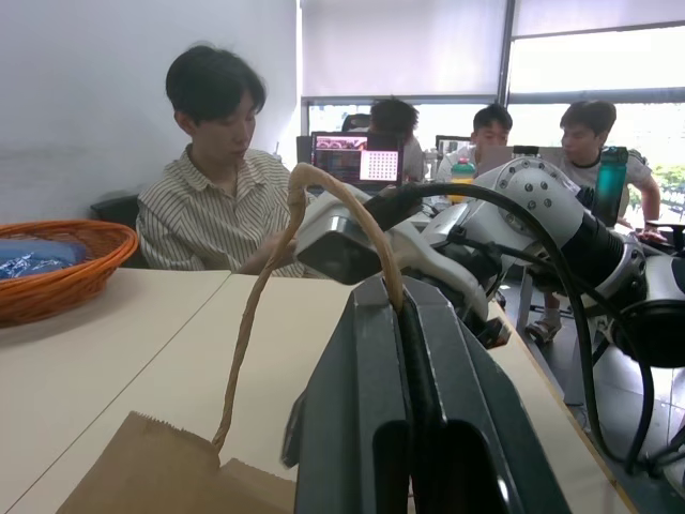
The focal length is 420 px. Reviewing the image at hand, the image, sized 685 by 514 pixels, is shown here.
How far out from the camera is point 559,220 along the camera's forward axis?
29.0 cm

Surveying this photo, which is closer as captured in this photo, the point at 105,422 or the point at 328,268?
the point at 328,268

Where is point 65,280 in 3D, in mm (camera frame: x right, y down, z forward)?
(-373, 29, 563)

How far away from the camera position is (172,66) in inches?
34.12

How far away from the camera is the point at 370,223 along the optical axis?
0.095 metres

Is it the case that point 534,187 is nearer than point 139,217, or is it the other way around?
point 534,187

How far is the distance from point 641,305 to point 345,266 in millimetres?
232

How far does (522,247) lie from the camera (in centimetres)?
28.8

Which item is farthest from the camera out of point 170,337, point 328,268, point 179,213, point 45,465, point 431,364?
point 179,213

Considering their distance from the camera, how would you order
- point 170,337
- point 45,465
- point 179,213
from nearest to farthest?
point 45,465, point 170,337, point 179,213

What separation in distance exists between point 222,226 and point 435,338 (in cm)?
90.3

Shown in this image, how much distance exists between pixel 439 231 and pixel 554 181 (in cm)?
8.9

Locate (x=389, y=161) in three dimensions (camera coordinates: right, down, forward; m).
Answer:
(0.138, -0.298, 1.292)

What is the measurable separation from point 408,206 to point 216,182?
2.603ft

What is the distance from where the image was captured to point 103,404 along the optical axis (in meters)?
0.401

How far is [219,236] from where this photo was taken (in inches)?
36.52

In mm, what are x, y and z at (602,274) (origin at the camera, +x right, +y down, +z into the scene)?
(188, 12, 305)

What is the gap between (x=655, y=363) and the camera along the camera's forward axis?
0.301 meters

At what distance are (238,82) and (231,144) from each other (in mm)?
125

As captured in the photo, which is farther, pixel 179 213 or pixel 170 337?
pixel 179 213

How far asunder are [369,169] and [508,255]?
1.054m

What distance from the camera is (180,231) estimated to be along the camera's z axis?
2.971 ft

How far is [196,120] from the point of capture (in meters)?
0.871
